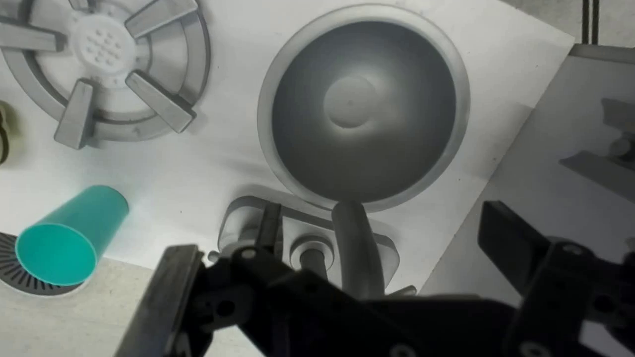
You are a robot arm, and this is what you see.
Tell me which of the spot at pixel (142, 338) and the white counter located at (228, 94) is more distant from the lens.
Answer: The white counter located at (228, 94) is farther.
Find the depth of the tapered teal cup located at (95, 213). Give it in inches.
Answer: 9.8 inches.
How long would a straight line from the white counter located at (228, 94) to the tapered teal cup located at (95, 213) be (inches)?
Answer: Close to 4.9 inches.
Distance from camera to the spot at pixel (351, 53): does it exceed 26 inches? Yes or no?
Answer: no
What's the distance from my viewpoint to the spot at pixel (318, 230) (inches)?
Answer: Somewhere near 11.5 inches.
dist the spot at pixel (142, 338) to the spot at pixel (550, 161) (inches)?
Answer: Best guess: 10.6 inches.
